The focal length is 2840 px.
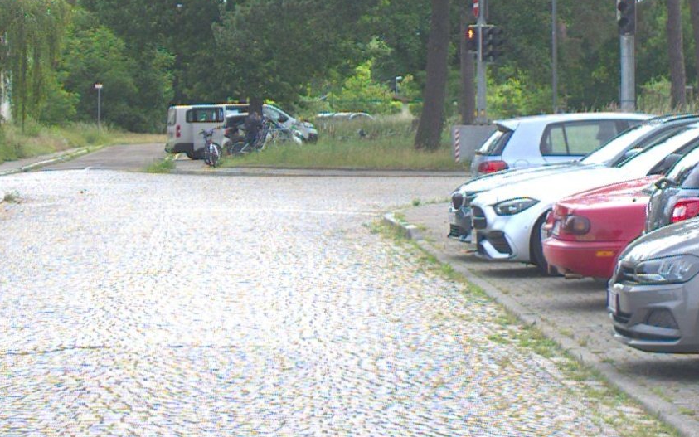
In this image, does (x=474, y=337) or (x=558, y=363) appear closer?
(x=558, y=363)

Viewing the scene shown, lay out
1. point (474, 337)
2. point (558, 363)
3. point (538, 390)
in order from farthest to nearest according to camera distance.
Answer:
point (474, 337)
point (558, 363)
point (538, 390)

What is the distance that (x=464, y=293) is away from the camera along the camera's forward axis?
2482 cm

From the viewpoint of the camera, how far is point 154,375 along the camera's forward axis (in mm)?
16100

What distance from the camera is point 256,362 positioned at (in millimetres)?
17089

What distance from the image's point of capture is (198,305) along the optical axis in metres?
21.8

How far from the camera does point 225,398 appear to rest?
15.0 meters

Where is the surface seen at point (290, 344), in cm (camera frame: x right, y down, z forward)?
(-38, 81, 1852)

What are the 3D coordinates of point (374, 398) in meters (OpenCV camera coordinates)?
(0.13, 0.95, 15.11)

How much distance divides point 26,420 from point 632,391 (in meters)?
3.99

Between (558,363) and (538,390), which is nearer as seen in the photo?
(538,390)

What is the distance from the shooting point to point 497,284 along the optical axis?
83.0 feet

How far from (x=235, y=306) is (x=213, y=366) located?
512 cm

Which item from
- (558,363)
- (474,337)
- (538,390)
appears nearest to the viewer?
(538,390)

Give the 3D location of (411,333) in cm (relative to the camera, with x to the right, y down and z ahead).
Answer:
(43, 80, 1972)

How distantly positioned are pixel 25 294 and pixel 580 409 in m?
8.82

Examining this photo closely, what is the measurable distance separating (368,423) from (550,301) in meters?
9.13

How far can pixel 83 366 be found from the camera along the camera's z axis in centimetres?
1672

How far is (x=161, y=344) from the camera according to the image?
18.3 metres

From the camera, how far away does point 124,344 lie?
1819cm

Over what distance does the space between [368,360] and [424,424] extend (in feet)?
11.3

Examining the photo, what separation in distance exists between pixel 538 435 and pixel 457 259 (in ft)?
52.4
